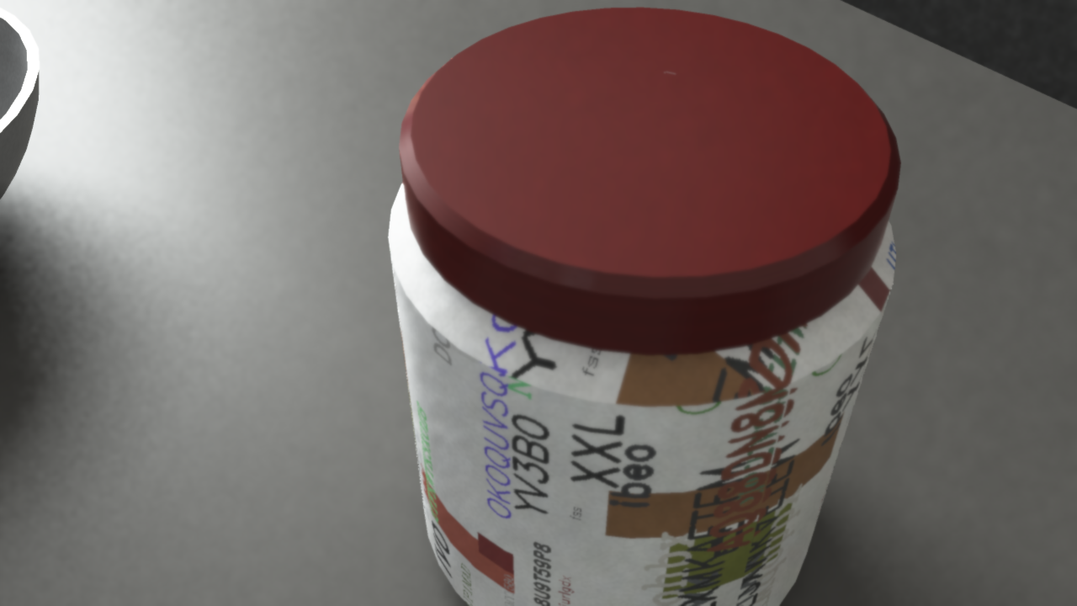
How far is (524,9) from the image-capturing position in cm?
40.8

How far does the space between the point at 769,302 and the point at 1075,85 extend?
1.310 ft

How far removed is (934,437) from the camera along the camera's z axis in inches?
9.83

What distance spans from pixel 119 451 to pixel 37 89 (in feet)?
0.367

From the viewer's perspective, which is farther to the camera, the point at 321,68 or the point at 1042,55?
the point at 1042,55

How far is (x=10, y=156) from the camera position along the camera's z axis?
275 millimetres

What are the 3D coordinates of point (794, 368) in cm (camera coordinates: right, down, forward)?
(3.7, 1.0, 15.0)

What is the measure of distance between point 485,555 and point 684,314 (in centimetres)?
7.4

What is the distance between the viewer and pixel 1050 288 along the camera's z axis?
0.289m

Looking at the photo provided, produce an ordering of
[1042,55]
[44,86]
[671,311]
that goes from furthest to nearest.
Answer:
[1042,55]
[44,86]
[671,311]

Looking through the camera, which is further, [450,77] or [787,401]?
[450,77]

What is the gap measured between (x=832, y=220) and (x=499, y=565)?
8.8 cm

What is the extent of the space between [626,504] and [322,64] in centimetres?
26.3

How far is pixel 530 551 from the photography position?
0.588 ft

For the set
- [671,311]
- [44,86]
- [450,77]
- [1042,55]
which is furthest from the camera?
[1042,55]

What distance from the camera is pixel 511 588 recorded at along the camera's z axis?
0.628ft

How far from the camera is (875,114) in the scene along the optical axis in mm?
165

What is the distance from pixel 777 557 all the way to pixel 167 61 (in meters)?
0.296

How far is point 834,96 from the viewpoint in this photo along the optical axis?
16.9cm

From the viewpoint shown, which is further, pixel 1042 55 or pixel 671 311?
pixel 1042 55

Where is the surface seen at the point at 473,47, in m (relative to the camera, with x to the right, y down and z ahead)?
(-0.011, -0.045, 0.180)

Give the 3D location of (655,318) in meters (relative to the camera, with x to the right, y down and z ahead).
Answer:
(0.016, 0.002, 0.139)

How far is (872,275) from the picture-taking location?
16.2 cm
